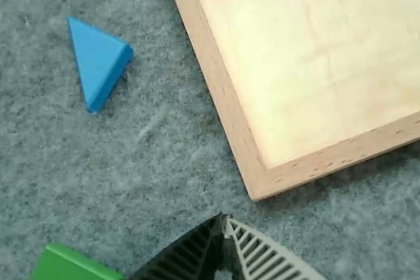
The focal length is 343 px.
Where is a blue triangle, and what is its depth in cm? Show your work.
Position in the image: (97, 60)
Endpoints: (77, 66), (133, 53)
Apparent span = sqrt((133 - 77)^2 + (66 - 53)^2) = 57 px
True span ≈ 2.4 cm
Depth = focal length * true span / apparent span = 343 * 2.4 / 57 = 14.4 cm
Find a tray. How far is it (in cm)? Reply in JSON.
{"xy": [229, 121], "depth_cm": 14.1}
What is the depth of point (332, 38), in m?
0.142
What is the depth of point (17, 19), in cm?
17.1
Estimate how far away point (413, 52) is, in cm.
13.6
